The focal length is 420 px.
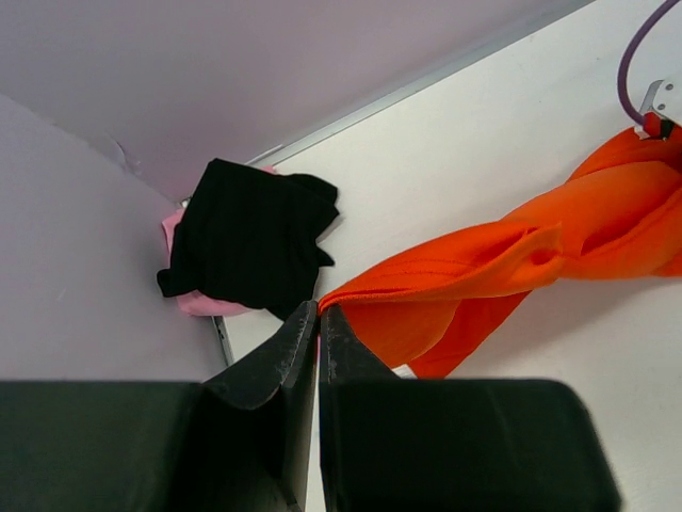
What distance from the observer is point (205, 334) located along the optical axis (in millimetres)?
648

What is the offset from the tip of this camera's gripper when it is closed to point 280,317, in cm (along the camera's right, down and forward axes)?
(-7.4, 6.2, 44.8)

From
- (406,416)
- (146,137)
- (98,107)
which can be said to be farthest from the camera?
(146,137)

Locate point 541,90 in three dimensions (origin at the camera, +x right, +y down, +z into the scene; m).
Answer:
(0.299, -0.251, 0.601)

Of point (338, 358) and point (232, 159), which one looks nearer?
point (338, 358)

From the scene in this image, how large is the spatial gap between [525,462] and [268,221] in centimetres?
57.3

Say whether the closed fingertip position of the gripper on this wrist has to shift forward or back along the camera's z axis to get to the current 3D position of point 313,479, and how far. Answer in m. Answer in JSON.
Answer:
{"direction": "back", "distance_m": 0.084}

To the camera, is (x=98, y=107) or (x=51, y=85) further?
(x=98, y=107)

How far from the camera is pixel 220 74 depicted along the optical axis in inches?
21.53

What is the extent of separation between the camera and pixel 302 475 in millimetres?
83

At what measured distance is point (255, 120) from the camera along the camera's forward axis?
2.102 ft

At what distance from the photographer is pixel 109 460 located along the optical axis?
0.099 ft

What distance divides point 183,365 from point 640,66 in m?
0.749

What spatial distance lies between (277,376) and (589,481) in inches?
2.36

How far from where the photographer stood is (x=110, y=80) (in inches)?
19.71

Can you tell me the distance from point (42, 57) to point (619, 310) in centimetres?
72.0

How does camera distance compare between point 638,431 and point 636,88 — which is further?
point 636,88

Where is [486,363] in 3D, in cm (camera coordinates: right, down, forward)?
(18.8, 12.7, 52.2)

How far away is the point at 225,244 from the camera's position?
0.569 meters

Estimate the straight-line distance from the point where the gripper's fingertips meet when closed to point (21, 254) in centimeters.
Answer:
39.2

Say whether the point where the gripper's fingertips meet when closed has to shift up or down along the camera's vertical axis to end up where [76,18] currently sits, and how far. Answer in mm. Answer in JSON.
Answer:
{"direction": "up", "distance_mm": 270}

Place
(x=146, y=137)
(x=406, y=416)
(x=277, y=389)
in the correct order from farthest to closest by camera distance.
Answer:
(x=146, y=137), (x=277, y=389), (x=406, y=416)

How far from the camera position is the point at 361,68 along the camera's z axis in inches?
24.48

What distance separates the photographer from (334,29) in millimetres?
545

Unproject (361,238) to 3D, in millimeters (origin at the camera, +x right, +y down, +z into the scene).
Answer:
(37, -36, 622)

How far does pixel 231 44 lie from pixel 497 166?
0.391m

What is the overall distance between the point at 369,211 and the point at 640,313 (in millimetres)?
368
